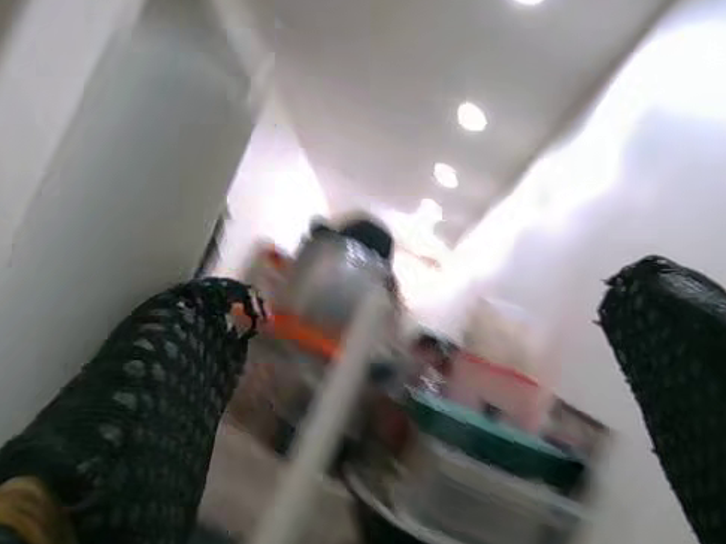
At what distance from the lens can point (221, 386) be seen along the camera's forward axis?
0.275 feet

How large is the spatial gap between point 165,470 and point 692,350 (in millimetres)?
66

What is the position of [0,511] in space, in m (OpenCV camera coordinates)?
(-0.038, 0.025, 0.062)

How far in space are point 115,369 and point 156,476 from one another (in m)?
0.01

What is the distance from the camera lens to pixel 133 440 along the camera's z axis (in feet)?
0.22

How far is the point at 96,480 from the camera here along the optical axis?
0.219 ft

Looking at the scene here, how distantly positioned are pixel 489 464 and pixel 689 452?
88.4 centimetres

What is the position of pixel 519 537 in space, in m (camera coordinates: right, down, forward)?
(0.228, 0.387, 0.866)

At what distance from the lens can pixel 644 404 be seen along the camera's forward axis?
8.7 cm

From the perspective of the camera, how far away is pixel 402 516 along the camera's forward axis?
0.88 meters

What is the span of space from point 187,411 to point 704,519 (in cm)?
6.4

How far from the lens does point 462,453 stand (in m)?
0.90

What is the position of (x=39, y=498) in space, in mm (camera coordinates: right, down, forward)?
(-35, 24, 64)

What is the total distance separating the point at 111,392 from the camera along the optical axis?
0.07 m

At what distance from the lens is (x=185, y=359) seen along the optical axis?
76mm

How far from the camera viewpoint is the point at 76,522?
0.217ft
